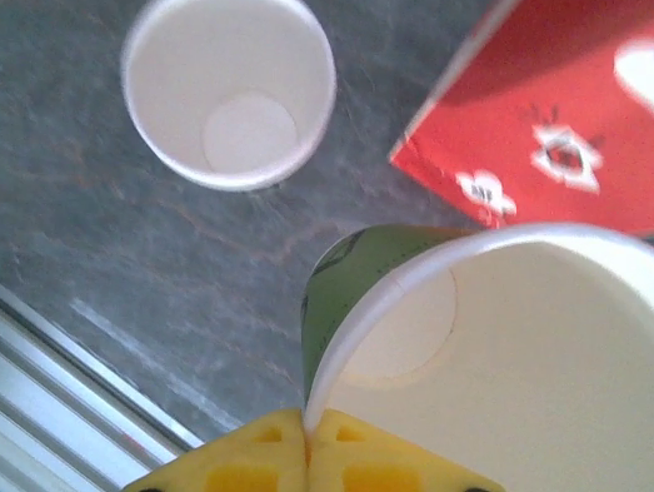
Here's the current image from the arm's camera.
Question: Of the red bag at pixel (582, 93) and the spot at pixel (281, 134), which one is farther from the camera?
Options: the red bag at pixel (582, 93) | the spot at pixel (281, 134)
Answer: the spot at pixel (281, 134)

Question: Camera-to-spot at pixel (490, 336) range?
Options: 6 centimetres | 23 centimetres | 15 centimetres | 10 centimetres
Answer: 15 centimetres

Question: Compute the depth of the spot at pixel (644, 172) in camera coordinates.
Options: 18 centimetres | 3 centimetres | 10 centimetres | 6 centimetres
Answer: 18 centimetres

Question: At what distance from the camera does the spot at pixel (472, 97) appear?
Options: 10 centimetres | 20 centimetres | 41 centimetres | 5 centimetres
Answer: 20 centimetres

